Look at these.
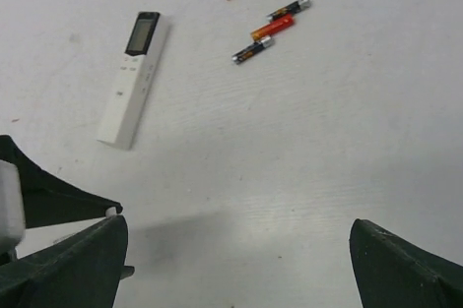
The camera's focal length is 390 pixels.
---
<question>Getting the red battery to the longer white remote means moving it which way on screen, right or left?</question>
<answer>left</answer>
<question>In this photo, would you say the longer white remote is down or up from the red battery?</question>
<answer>down</answer>
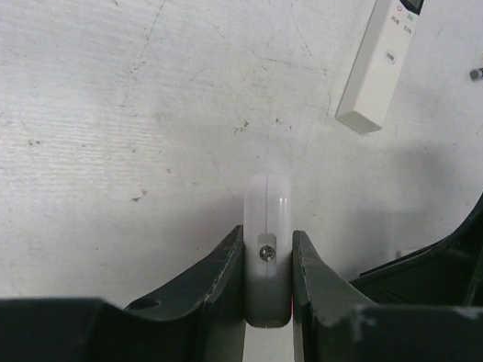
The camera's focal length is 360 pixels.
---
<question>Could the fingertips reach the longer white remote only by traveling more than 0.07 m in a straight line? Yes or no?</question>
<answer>yes</answer>
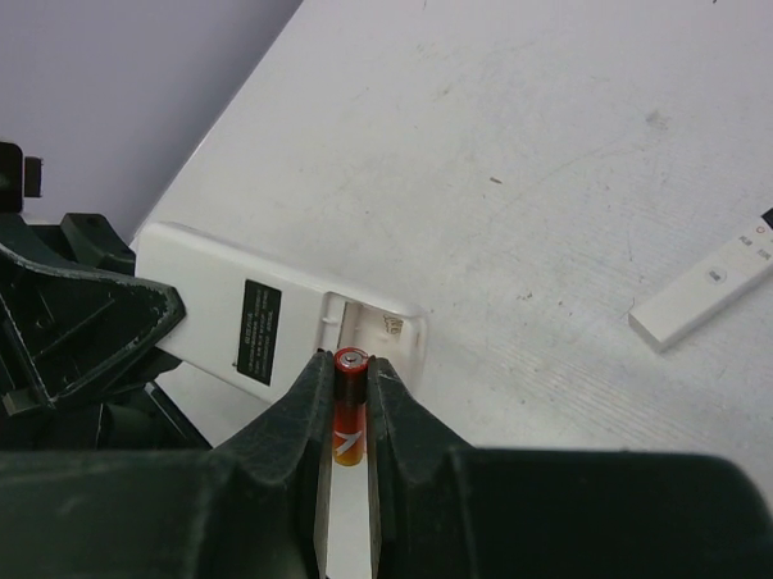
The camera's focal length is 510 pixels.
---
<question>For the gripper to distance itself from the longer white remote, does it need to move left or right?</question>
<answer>left</answer>
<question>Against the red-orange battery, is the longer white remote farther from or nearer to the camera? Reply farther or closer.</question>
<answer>farther</answer>
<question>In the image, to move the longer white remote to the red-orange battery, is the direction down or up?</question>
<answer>down</answer>
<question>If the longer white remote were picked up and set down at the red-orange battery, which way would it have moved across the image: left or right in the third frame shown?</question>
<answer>left</answer>
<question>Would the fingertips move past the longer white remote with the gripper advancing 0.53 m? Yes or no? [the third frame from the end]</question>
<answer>yes</answer>
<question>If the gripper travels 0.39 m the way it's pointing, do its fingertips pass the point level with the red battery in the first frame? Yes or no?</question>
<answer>yes</answer>
